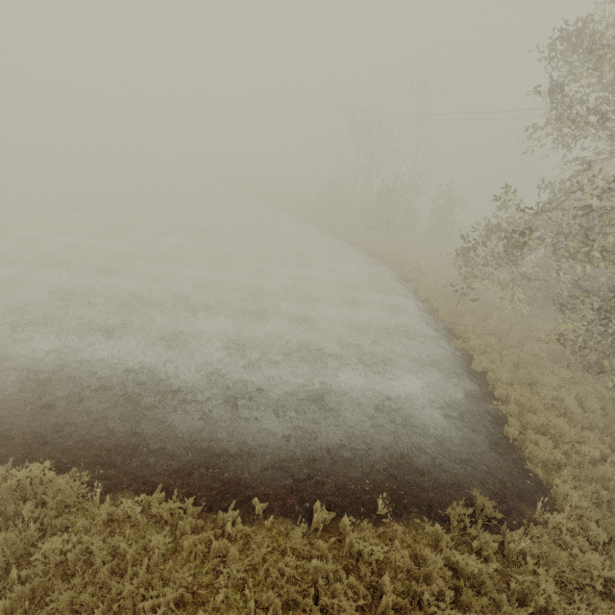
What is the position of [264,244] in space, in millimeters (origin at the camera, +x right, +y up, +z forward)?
(-3146, 4631, 22625)

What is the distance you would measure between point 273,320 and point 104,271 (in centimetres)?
842

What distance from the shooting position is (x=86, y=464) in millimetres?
6066

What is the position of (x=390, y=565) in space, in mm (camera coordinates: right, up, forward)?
(1452, -4507, 5371)

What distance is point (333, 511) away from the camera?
6039 millimetres

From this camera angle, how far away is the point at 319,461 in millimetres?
7004

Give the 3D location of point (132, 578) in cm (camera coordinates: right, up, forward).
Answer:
(-264, -407, 462)

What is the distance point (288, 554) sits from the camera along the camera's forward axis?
526cm

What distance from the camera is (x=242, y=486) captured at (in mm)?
6188

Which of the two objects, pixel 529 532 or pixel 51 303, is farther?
pixel 51 303

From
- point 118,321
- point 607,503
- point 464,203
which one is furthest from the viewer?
point 464,203

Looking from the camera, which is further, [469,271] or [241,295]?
[241,295]

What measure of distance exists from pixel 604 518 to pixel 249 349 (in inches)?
385

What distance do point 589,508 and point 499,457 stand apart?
1.79 m

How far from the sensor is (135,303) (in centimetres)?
1209

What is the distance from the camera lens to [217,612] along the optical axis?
4.48 metres

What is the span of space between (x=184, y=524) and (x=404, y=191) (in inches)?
1107

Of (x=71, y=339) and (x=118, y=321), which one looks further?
(x=118, y=321)

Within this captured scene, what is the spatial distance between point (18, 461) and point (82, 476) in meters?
1.27

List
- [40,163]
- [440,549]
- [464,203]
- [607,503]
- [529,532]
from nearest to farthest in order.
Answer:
[440,549], [529,532], [607,503], [464,203], [40,163]

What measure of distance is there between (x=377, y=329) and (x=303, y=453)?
744cm

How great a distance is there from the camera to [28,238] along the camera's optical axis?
1612 centimetres
